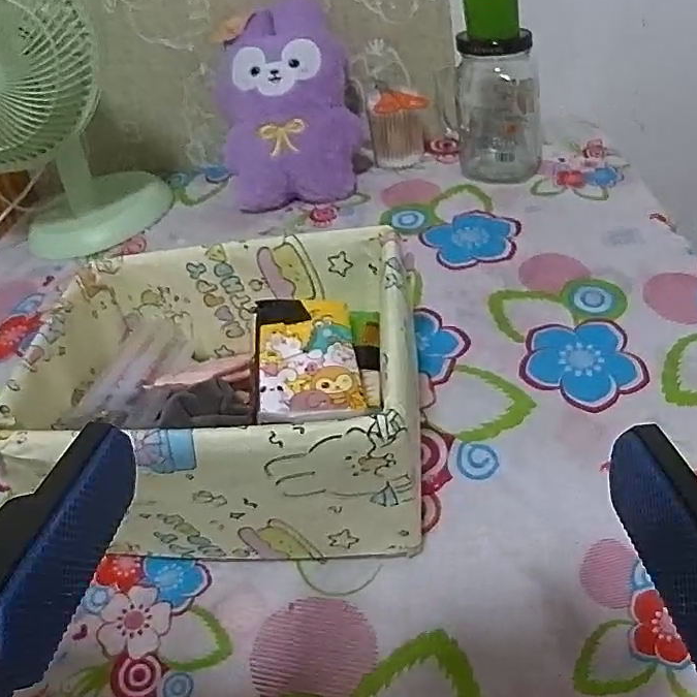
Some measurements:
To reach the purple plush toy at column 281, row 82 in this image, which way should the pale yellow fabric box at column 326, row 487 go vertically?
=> Up.
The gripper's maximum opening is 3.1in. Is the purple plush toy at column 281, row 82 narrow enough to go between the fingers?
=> No.
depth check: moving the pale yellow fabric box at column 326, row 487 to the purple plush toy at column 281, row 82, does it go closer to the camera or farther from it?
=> Farther.
